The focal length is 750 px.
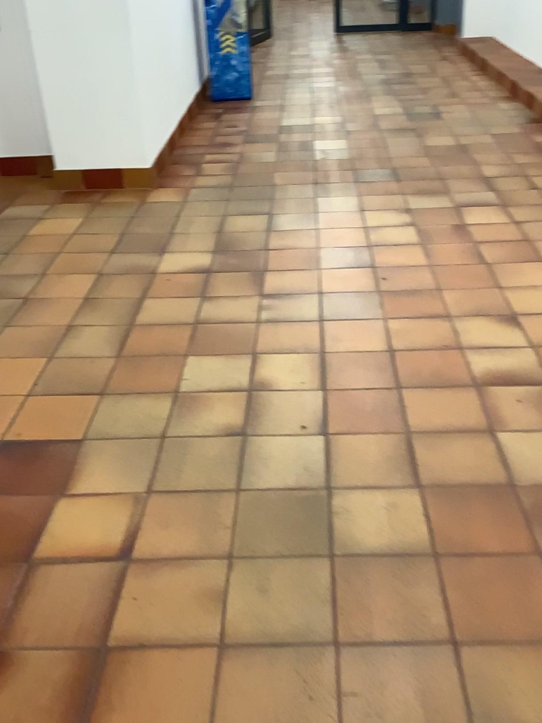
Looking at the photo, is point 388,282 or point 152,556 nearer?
point 152,556

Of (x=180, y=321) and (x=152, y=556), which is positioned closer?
(x=152, y=556)

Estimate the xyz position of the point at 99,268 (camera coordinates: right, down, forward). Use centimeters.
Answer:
(-78, -43, 345)

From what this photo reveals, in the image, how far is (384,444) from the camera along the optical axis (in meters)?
2.20

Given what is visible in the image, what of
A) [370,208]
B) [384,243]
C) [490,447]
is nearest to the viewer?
[490,447]

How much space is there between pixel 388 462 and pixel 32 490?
991 mm

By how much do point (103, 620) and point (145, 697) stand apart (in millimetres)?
234

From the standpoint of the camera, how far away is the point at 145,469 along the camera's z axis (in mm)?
2155

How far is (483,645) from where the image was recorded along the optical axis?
1578mm

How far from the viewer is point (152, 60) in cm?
425

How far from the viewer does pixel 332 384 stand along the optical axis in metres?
2.50

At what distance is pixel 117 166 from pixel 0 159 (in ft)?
3.05

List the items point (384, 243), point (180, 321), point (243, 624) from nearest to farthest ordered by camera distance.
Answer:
point (243, 624) < point (180, 321) < point (384, 243)

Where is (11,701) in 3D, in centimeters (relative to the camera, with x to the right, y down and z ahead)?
(-52, 68, 153)

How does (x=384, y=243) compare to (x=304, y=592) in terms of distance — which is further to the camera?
(x=384, y=243)

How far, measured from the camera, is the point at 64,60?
416 cm

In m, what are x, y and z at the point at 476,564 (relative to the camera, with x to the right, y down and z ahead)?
(0.49, 0.48, 1.77)

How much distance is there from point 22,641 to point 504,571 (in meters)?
1.10

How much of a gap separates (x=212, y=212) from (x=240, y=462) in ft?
7.11

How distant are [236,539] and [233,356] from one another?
0.93 m

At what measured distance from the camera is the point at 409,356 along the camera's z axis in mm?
2624

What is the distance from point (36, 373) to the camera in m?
2.64

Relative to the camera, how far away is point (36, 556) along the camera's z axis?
187 centimetres
